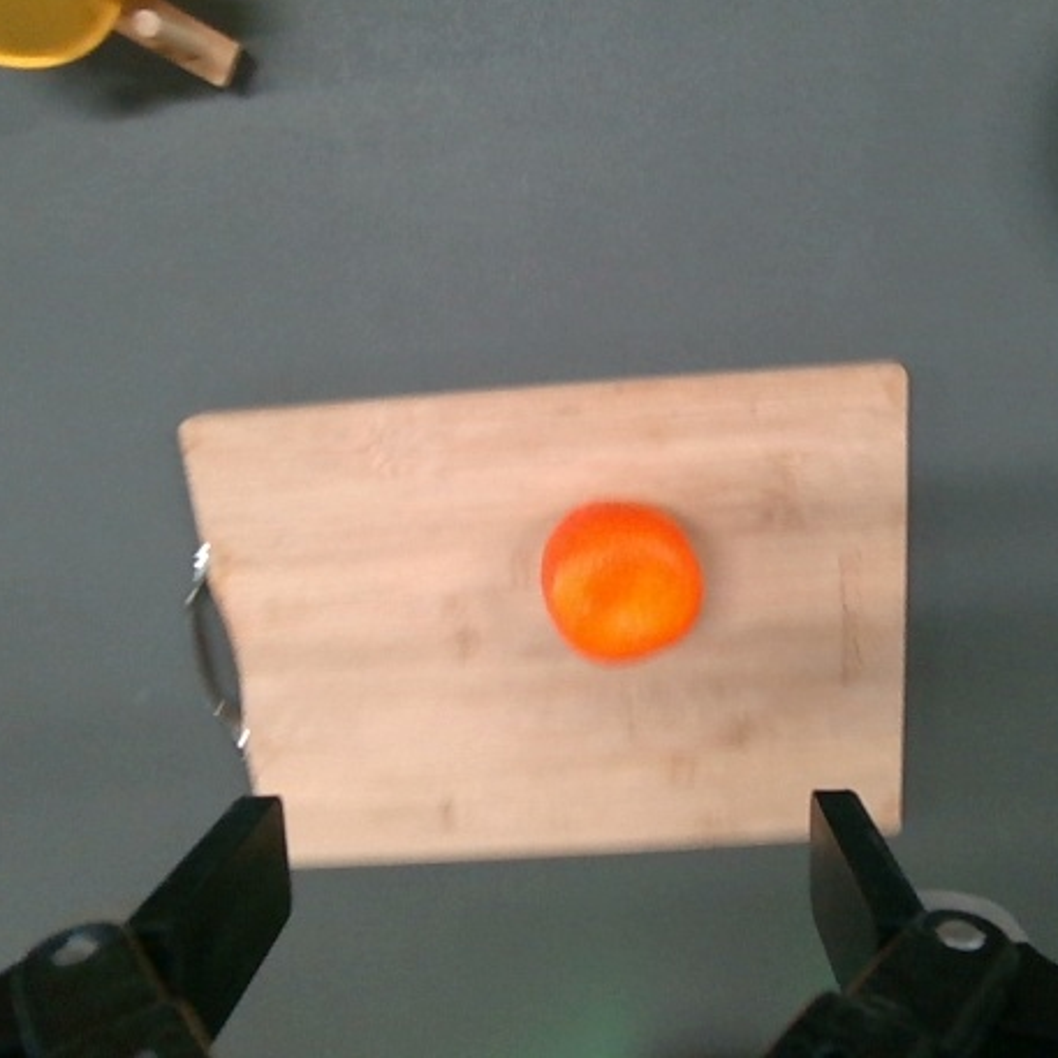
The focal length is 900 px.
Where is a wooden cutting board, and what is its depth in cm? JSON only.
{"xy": [429, 728], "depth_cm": 45.0}
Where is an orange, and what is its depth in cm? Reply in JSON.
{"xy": [619, 570], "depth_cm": 36.9}
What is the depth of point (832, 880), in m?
0.136
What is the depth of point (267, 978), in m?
0.503
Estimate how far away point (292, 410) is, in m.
0.409
